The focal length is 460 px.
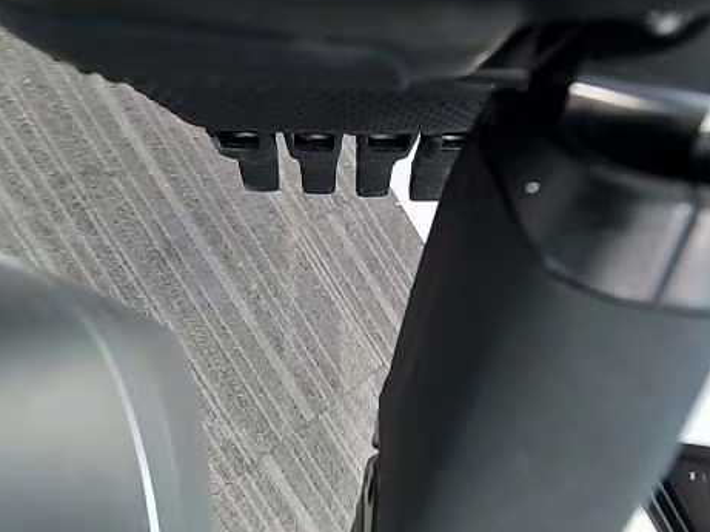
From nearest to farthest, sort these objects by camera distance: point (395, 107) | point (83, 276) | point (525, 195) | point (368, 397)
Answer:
point (525, 195) < point (395, 107) < point (83, 276) < point (368, 397)

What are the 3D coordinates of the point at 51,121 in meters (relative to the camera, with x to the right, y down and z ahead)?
(-0.337, -0.161, 0.505)

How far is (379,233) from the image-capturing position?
2.092ft

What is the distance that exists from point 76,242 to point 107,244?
30 mm

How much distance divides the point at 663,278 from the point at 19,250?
57.5 cm

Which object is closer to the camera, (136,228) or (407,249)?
(136,228)

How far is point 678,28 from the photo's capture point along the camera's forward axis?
4.8cm

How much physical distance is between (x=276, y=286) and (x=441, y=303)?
52.8 cm

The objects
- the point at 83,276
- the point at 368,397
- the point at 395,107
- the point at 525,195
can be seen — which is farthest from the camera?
the point at 368,397

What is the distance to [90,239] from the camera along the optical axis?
501 mm

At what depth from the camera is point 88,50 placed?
5.2 cm

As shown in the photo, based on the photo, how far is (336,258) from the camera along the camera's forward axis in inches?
23.87

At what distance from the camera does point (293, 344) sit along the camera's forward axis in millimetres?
564

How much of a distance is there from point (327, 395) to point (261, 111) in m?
0.53

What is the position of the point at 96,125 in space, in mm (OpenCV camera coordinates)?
(-296, -161, 522)

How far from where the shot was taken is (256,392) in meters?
0.54

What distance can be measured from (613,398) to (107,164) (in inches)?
22.83

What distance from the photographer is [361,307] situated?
0.61 metres

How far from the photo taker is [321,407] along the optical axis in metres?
0.56

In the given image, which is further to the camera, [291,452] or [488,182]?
[291,452]

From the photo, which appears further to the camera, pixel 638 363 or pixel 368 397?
pixel 368 397

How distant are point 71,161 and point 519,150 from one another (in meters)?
0.58

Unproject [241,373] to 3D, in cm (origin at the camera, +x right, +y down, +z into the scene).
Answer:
(-13.3, 12.6, 53.5)
